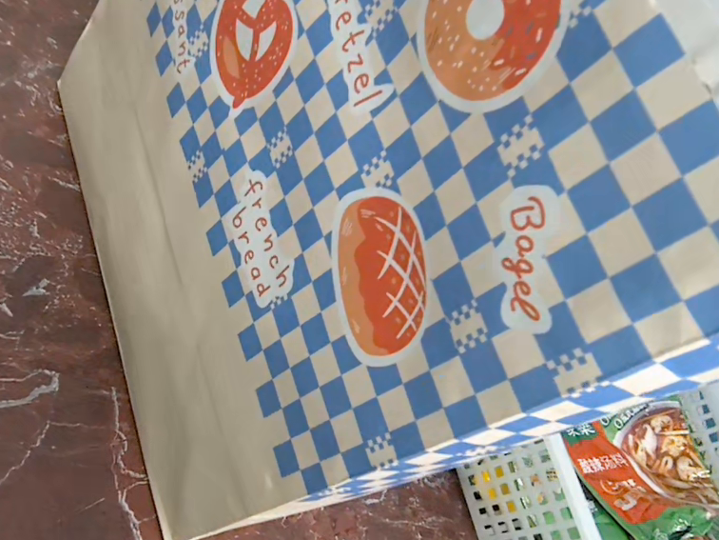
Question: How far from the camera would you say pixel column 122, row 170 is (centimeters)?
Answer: That's 33.4 cm.

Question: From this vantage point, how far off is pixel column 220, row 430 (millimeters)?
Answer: 278 mm, roughly.

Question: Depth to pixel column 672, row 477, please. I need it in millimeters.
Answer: Roughly 545 mm.

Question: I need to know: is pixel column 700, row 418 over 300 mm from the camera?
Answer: Yep

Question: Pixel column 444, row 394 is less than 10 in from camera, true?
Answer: Yep

